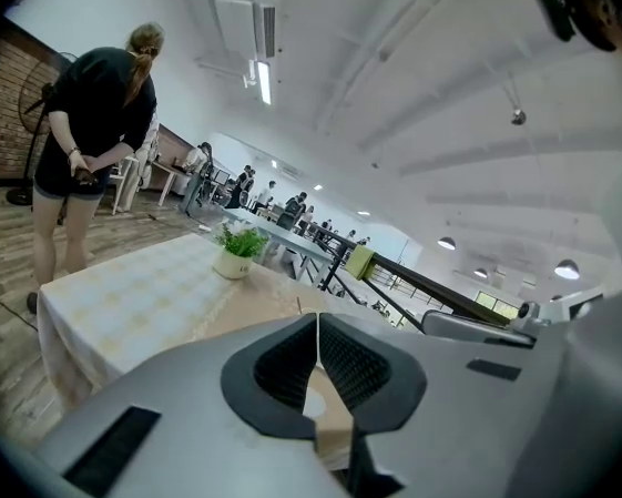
From the viewpoint of this photo, the point at [334, 168] is 3.74 meters away.
From the camera's viewpoint, the farther of the point at [353, 171] and the point at [273, 85] is the point at [353, 171].
The distance from the camera to the point at [324, 134] minus the distance to the point at [165, 230] comes out to 1.64 meters.
The estimated distance from the point at [165, 230] to the point at [282, 90] is 3.24 meters.
The point at [282, 90] has a depth from the camera of 2.41 meters.
Measured in 3D, the distance from the point at [353, 171] to the point at [334, 168] is 0.48 meters.
The camera is separated from the point at [255, 295] by 0.45 meters.
